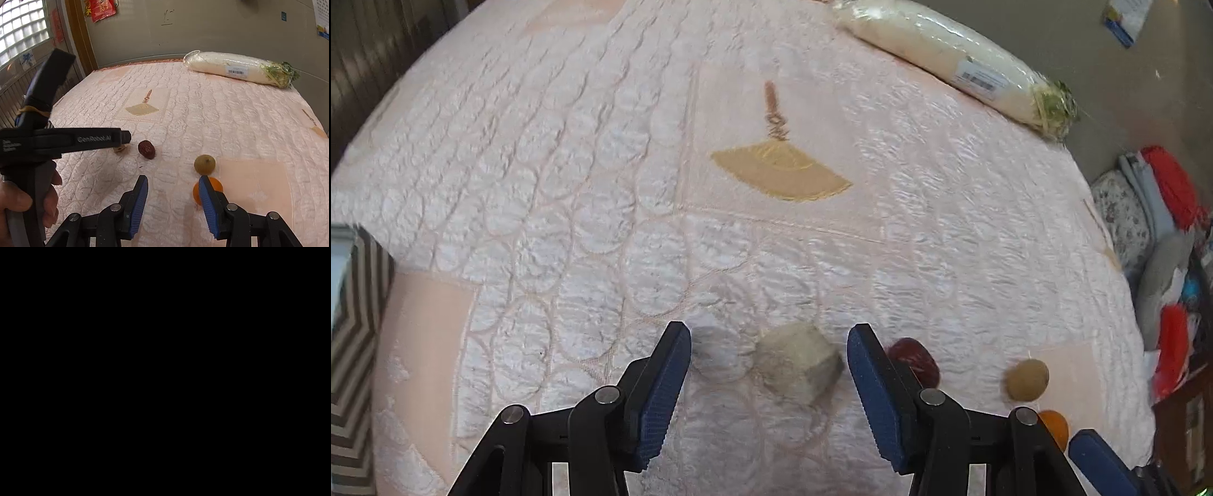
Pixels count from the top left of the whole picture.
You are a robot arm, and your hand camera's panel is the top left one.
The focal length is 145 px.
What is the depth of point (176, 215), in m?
0.142
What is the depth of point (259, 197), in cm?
13.7
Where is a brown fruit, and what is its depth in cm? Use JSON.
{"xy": [204, 164], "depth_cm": 16.1}
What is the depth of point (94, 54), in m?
0.666
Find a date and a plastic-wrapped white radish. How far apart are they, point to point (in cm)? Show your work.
Date: pixel (147, 149), depth ≈ 19.3 cm
Plastic-wrapped white radish: pixel (238, 69), depth ≈ 30.8 cm
Difference in the image plane ≈ 28.2 cm
Depth difference = 30.8 − 19.3 = 11.5 cm
Straight-line distance = √(difference in the image plane² + depth difference²) = √(28.2² + 11.5²) = 30.5 cm
